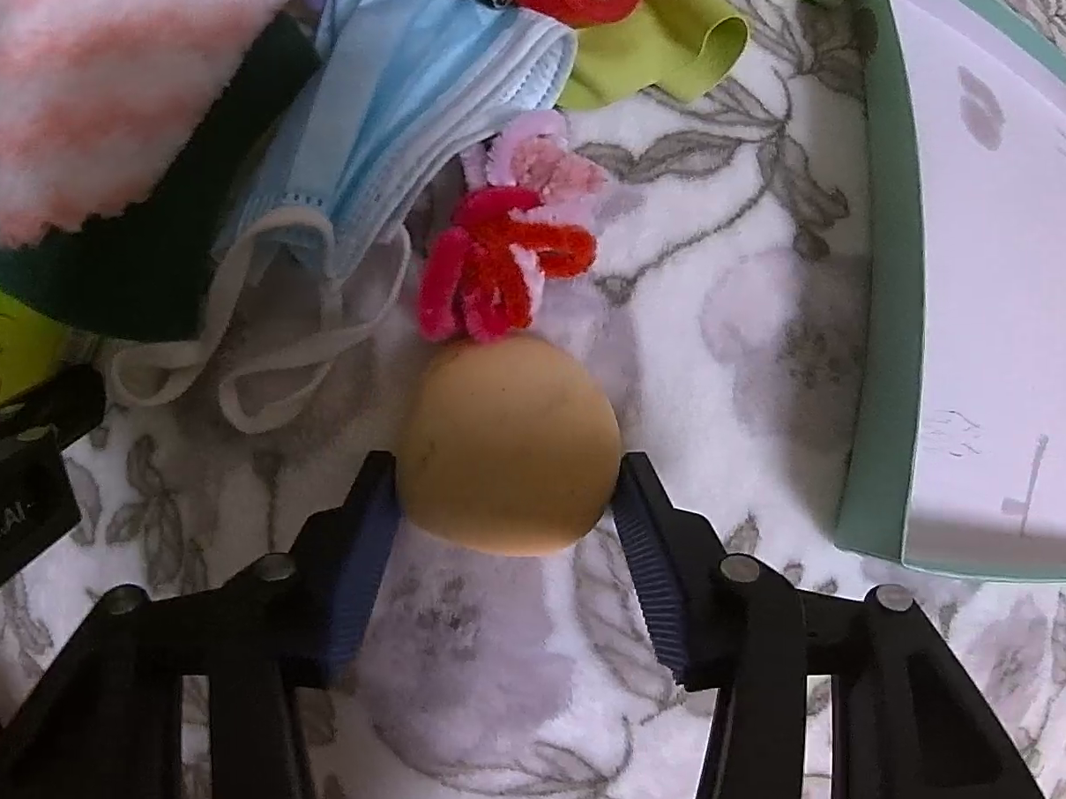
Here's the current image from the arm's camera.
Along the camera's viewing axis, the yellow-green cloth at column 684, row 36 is 13.4 centimetres out.
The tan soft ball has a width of 4.5 centimetres.
